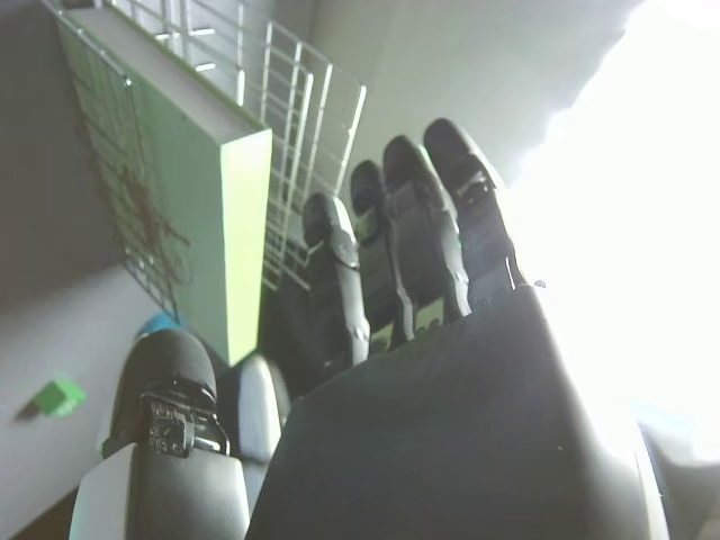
### How far away from the viewer does the surface at (527, 174) sit?
387 millimeters

### Distance of the surface at (368, 25) from the lens?
359 millimeters

### depth from camera for the surface at (560, 93)
335 millimeters

### Give the 3D distance separating the surface at (42, 317) and the surface at (527, 174).
493 millimeters

